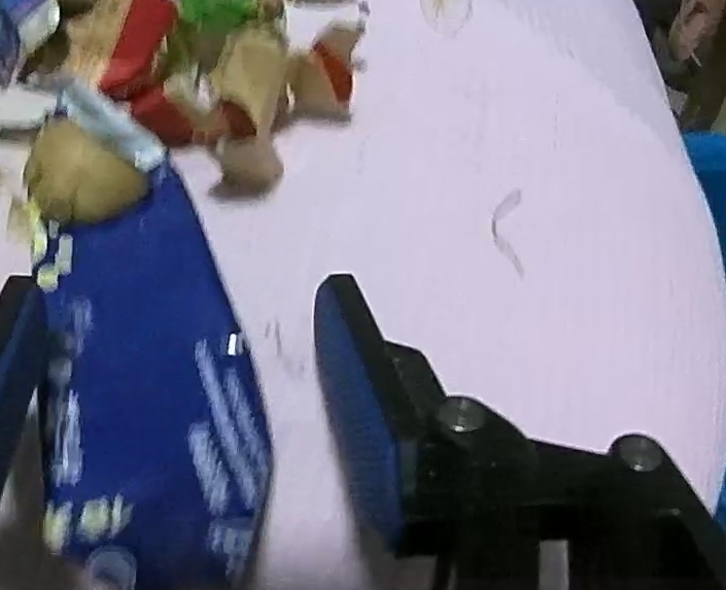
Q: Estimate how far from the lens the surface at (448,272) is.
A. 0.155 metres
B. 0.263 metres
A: A. 0.155 metres
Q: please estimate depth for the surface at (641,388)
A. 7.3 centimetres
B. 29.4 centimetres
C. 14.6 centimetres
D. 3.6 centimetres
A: C. 14.6 centimetres
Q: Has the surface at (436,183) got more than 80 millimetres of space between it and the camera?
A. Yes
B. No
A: A. Yes
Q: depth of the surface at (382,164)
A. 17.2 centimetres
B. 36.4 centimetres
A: A. 17.2 centimetres
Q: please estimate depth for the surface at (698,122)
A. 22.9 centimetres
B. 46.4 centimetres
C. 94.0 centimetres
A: C. 94.0 centimetres
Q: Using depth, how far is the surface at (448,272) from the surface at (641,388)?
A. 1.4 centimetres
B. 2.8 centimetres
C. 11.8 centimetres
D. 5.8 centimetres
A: D. 5.8 centimetres
